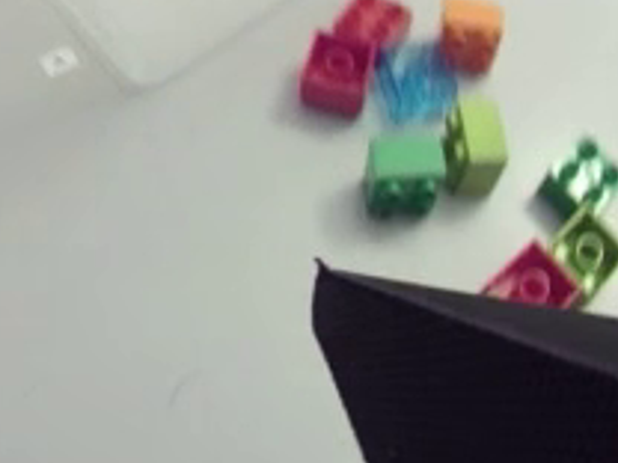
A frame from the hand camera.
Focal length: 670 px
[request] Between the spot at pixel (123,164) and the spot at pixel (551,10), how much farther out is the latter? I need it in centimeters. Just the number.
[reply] 5.4
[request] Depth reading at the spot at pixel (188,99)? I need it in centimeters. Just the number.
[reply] 32.8
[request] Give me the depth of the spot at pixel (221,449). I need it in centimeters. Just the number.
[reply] 26.0
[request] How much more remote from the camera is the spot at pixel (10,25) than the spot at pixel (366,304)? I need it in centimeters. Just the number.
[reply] 24.7
